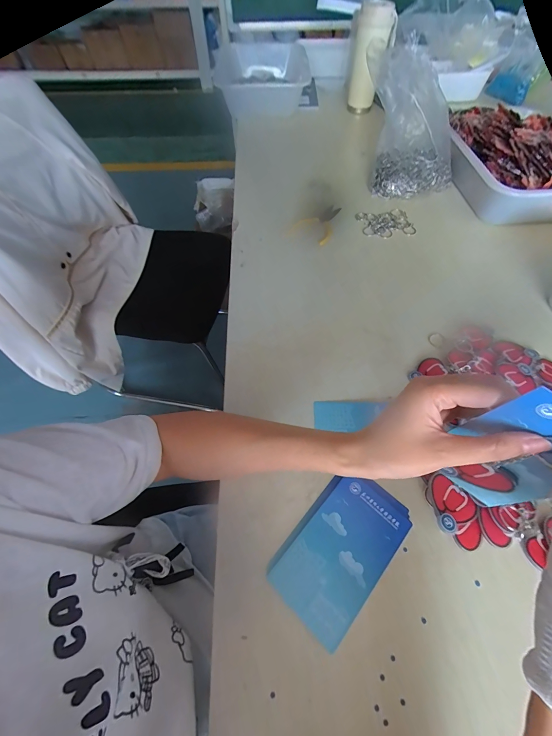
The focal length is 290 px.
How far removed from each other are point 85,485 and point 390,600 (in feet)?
0.95

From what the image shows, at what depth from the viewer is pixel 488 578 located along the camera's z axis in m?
0.28

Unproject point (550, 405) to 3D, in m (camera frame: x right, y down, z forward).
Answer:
(0.156, 0.021, 0.166)

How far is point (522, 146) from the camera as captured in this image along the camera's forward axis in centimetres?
51.5

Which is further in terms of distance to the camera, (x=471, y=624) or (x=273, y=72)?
(x=273, y=72)

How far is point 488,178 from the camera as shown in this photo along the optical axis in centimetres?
51.7

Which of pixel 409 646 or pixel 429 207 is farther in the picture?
pixel 429 207

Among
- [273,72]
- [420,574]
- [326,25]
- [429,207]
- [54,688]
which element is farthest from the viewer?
[326,25]

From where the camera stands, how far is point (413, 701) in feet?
0.78

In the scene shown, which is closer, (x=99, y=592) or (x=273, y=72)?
(x=99, y=592)

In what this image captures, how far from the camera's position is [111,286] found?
2.745 feet

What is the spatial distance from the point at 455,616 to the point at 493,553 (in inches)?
2.74

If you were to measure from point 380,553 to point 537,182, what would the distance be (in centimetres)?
66.6

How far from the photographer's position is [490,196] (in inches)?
20.81

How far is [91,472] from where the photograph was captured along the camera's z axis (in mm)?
239

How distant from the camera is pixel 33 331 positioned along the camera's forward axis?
0.75 m

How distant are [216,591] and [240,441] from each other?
0.14 metres

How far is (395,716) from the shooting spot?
235 mm

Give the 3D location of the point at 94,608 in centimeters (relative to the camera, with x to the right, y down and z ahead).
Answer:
(-13.7, 18.2, 22.0)

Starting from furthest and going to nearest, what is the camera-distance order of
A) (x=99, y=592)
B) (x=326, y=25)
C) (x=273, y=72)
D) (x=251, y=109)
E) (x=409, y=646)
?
(x=326, y=25), (x=273, y=72), (x=251, y=109), (x=409, y=646), (x=99, y=592)

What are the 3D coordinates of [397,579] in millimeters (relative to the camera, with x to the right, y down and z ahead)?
(117, 205, 282)

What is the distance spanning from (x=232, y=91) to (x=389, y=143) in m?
0.39

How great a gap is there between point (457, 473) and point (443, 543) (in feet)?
0.33
